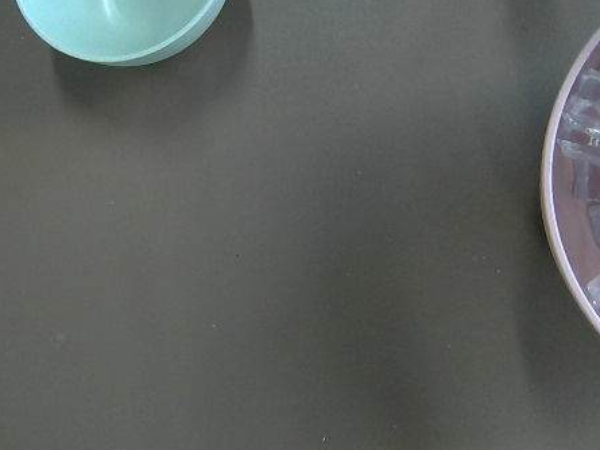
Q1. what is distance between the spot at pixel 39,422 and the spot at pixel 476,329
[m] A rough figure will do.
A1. 0.27 metres

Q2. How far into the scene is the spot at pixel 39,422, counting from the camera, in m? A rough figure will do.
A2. 0.38 metres

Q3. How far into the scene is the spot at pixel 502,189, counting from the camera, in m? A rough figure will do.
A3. 0.35 metres

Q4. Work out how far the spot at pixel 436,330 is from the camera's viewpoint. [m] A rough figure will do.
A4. 0.36 metres

